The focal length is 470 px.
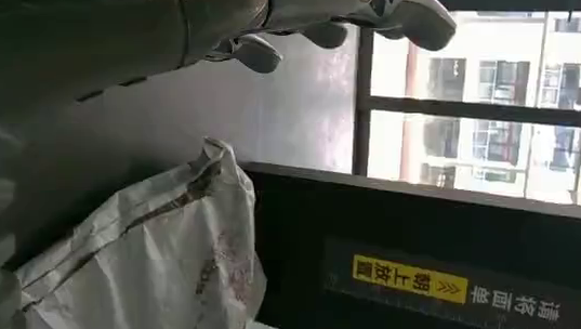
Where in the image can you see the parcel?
[154, 310]

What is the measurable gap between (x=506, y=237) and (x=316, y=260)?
0.162 meters

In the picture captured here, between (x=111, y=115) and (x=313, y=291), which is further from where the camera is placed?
(x=313, y=291)

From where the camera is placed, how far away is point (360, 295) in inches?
15.54

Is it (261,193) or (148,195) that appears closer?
(148,195)

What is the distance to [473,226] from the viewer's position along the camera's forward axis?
346 mm

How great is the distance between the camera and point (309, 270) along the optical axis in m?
0.416

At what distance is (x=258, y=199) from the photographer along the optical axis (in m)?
0.433

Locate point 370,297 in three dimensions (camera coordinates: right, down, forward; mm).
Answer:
(69, 113, 390)

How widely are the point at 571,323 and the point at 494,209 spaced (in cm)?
9.7

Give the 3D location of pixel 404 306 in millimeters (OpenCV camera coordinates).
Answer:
(94, 118, 377)

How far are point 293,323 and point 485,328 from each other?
17.1 centimetres

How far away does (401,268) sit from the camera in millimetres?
375

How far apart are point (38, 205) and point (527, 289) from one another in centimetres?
32.6

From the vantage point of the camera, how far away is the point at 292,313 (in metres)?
0.430

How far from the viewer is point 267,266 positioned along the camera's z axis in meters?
0.437

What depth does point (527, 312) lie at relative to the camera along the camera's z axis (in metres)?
0.331
